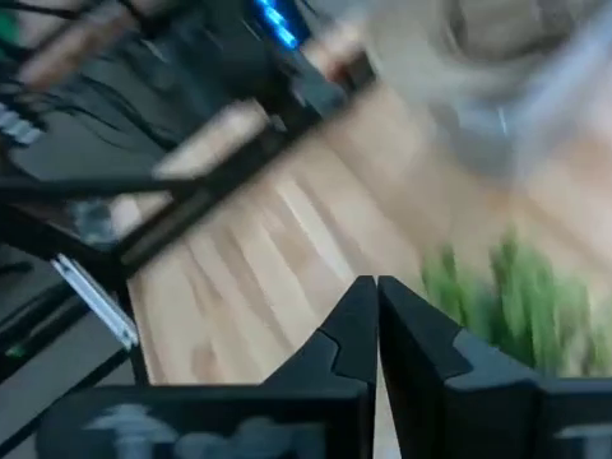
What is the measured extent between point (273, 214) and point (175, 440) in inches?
22.07

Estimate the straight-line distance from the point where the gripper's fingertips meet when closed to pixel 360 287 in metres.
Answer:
0.014

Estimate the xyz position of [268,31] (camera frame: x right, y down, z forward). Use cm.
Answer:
(-4.7, -25.2, 53.0)

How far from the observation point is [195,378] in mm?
520

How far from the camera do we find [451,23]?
39.2cm

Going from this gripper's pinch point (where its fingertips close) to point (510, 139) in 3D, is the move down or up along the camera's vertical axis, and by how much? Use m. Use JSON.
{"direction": "up", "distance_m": 0.097}

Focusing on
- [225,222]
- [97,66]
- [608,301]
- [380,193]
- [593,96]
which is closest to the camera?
[608,301]

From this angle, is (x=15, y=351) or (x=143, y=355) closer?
(x=143, y=355)

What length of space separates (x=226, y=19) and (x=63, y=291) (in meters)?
0.501

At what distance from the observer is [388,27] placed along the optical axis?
375 mm

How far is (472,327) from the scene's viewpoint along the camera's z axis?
258mm

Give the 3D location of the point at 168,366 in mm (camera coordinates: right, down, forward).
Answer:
(-174, 176, 549)

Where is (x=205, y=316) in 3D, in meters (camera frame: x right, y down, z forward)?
(-0.130, 0.115, 0.561)

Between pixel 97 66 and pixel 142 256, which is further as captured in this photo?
pixel 97 66

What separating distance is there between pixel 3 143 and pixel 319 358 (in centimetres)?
187.6

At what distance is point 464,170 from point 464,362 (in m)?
0.464

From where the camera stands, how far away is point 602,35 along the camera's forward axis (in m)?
0.311

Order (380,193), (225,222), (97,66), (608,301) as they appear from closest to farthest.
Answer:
(608,301)
(380,193)
(225,222)
(97,66)

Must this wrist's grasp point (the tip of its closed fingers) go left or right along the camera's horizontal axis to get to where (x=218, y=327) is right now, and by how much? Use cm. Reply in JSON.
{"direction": "left", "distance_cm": 13.1}

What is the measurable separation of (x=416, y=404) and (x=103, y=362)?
64.3 cm

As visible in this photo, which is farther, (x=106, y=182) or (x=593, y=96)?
(x=106, y=182)

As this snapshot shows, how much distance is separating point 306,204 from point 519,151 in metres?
0.283

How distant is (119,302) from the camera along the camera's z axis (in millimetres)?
630

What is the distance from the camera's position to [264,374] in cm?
47.8

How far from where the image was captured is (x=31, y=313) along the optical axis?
0.709 meters

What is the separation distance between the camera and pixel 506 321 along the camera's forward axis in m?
0.247

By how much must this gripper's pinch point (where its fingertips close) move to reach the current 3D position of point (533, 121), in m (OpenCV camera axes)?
(0.170, -0.109, 0.222)
